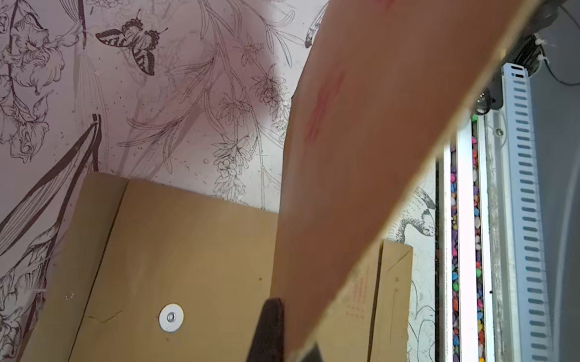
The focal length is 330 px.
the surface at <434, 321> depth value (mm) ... 402
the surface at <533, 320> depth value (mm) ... 412
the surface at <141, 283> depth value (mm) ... 366
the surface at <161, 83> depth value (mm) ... 402
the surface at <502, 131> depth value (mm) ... 437
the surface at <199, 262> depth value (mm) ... 376
